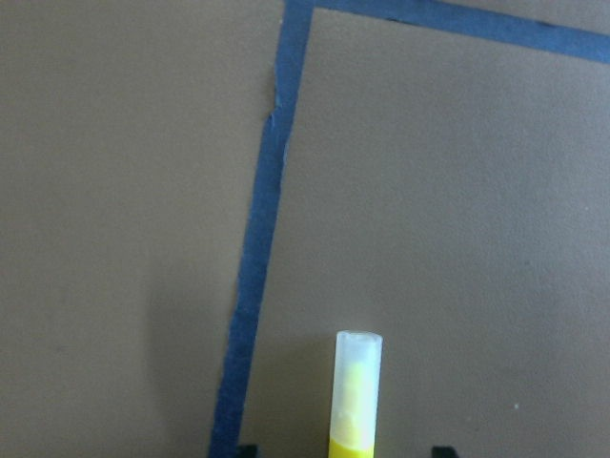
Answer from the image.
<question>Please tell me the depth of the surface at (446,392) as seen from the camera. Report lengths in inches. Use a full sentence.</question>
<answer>Relative to the camera, the surface at (446,392) sits at a depth of 6.4 inches.</answer>
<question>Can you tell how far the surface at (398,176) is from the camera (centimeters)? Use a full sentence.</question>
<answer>Seen from the camera, the surface at (398,176) lies at a depth of 16.1 centimeters.</answer>
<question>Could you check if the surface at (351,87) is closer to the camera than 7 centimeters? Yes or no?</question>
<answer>No</answer>
